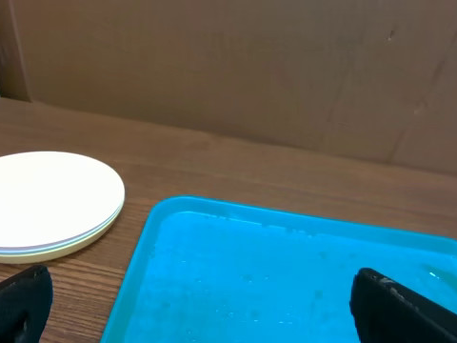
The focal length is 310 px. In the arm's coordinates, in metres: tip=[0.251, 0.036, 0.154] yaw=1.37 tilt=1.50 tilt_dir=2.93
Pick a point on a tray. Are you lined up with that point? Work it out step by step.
Tray: pixel (277, 276)
Where the gripper would land if lowered straight down: below the picture
Gap right in the picture ≈ 0.101 m
Gap up in the picture ≈ 0.154 m
Picture right, in the arm's axes = (cos(yaw), sin(yaw)) = (cos(1.37), sin(1.37)) = (0.199, 0.980)
Picture up, in the arm's axes = (-sin(yaw), cos(yaw)) = (-0.980, 0.199)
Move = gap right × picture right + gap up × picture up = 0.101 × (0.199, 0.980) + 0.154 × (-0.980, 0.199) = (-0.131, 0.130) m
Goal = tip + move = (0.251, 0.036) + (-0.131, 0.130) = (0.120, 0.166) m
Length of the move = √((-0.131)² + 0.130²) = 0.185 m
Lined up (within 0.02 m)? 0.185 ≥ 0.02, so no
